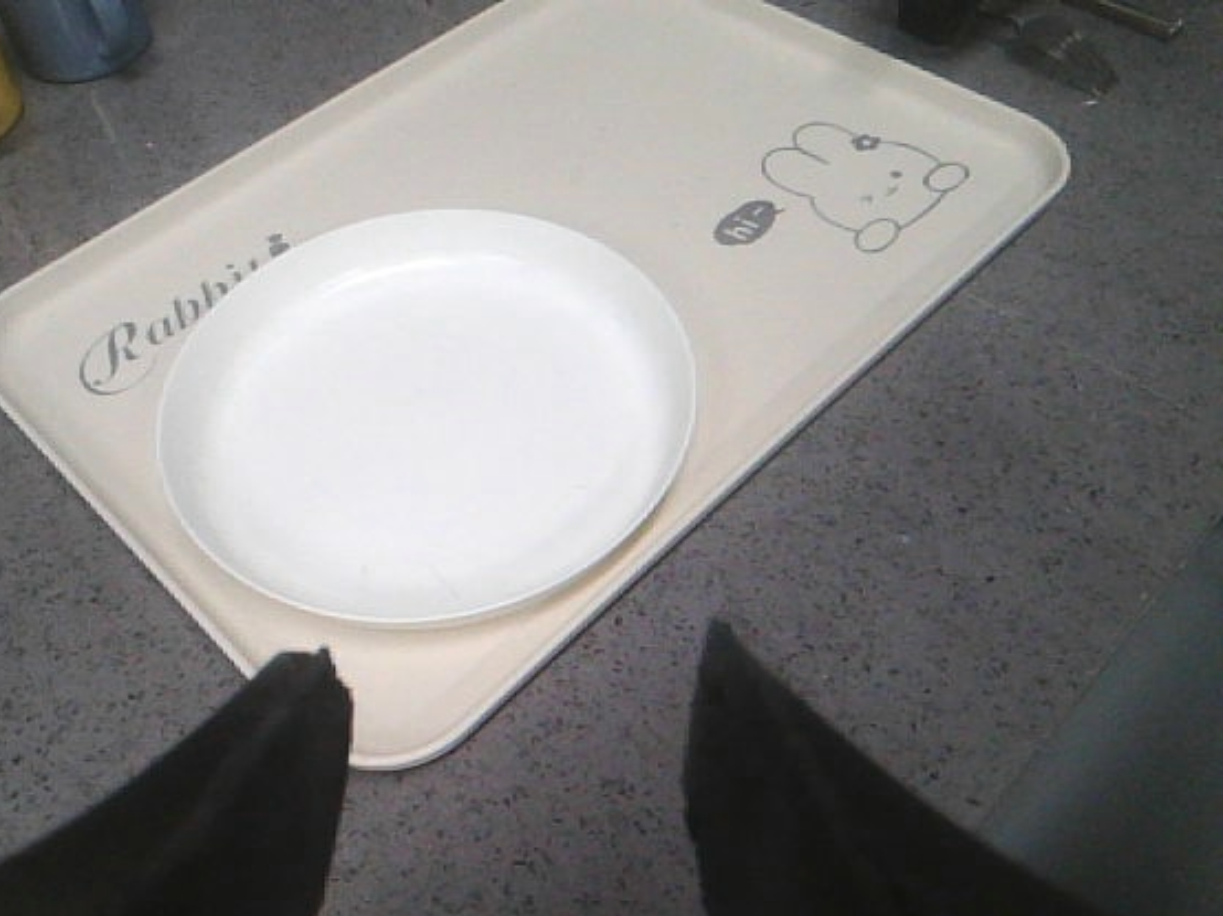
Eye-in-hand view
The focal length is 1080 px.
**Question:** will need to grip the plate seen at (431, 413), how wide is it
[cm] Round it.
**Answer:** 18cm

